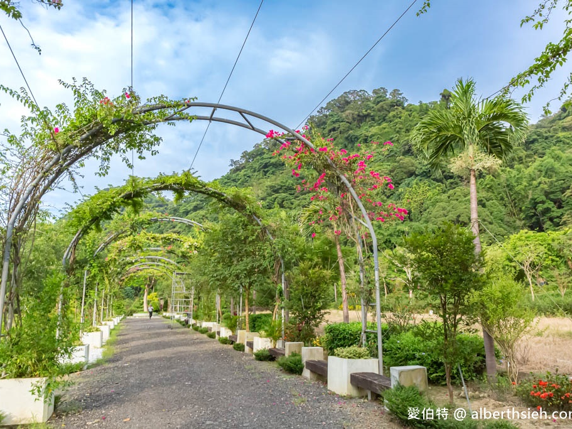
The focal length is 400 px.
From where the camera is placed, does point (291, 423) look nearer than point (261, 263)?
Yes

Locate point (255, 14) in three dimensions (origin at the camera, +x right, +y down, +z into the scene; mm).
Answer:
(-369, -2381, 4779)

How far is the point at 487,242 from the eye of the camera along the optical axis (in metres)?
28.0

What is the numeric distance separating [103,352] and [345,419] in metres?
8.23

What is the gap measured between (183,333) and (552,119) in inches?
1667

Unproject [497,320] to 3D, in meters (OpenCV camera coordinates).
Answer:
(2.85, 1.42, 5.52)

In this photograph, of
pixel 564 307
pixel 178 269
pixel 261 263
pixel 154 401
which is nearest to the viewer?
pixel 154 401

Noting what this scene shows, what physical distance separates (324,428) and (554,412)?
2465mm

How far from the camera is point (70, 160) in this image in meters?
4.96

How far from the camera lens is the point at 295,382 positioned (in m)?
6.39

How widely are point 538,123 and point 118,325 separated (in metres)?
44.9

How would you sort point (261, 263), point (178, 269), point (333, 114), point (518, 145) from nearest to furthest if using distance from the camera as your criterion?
point (518, 145) → point (261, 263) → point (178, 269) → point (333, 114)

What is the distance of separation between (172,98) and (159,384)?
4361 mm

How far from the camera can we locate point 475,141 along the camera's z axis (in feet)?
20.5

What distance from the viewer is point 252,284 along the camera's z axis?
1055cm

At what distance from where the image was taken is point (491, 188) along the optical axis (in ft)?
114

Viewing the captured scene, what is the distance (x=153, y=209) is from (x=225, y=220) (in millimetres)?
4323

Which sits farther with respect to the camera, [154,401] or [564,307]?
[564,307]

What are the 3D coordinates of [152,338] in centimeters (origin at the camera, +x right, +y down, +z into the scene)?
(-485, 452, 1445)

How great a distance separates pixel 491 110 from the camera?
6.25 m

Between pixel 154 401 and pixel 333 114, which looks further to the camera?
pixel 333 114

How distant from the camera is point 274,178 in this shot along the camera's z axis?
28.0m

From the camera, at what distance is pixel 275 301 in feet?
33.1
